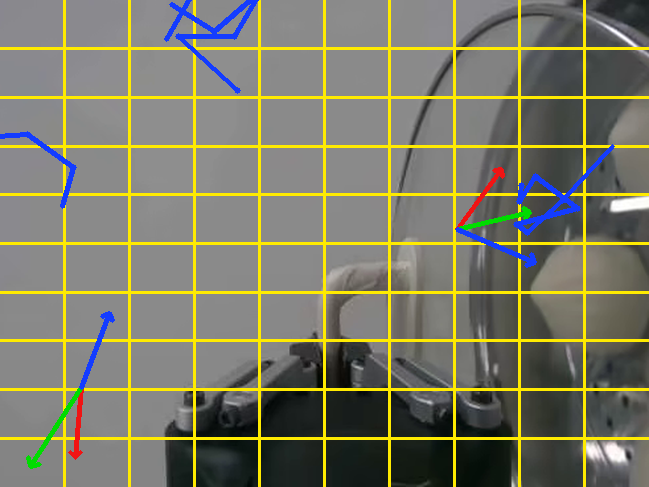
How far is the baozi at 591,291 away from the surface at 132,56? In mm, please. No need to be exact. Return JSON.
{"result_mm": 542}
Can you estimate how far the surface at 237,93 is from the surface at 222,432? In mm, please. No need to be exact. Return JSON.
{"result_mm": 463}
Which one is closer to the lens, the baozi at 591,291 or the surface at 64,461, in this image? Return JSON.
{"result": "baozi at 591,291"}
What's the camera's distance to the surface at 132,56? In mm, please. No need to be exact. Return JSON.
{"result_mm": 526}
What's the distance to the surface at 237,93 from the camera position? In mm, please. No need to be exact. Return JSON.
{"result_mm": 529}
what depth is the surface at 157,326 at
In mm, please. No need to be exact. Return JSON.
{"result_mm": 495}
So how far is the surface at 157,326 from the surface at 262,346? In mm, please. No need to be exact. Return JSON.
{"result_mm": 124}
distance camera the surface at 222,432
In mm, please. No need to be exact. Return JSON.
{"result_mm": 145}
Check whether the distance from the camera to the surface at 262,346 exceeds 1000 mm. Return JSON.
{"result": false}
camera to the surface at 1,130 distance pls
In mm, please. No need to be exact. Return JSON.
{"result_mm": 507}
